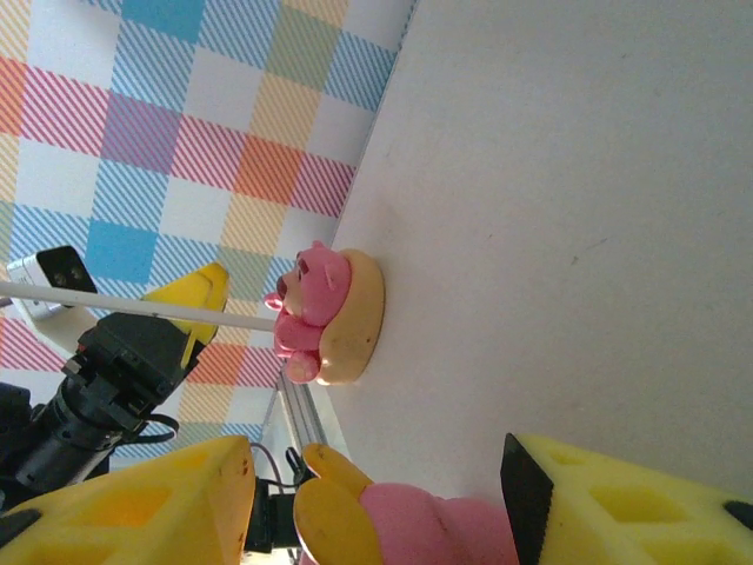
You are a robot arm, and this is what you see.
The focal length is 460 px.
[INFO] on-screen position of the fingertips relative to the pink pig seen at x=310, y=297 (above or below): below
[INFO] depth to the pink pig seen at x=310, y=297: 7 inches
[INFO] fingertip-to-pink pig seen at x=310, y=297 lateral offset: 1 inch to the left
